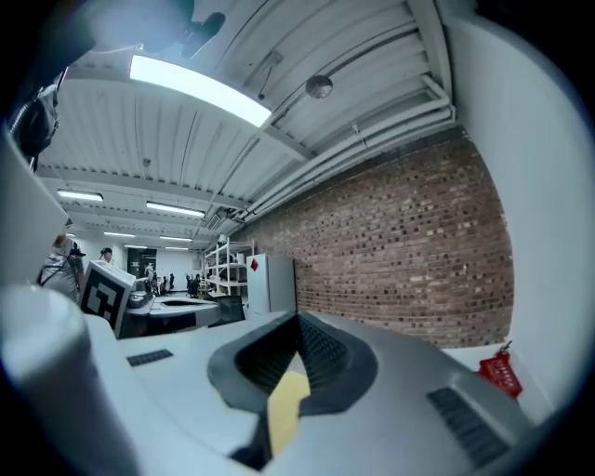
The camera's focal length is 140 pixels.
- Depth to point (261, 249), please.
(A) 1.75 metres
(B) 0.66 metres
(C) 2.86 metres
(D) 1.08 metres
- C
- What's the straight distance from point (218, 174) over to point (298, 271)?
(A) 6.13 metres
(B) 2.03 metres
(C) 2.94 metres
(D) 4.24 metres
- B
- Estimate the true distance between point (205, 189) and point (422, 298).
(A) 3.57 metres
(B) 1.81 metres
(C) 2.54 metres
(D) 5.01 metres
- A
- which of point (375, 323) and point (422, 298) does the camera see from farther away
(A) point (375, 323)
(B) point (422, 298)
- A
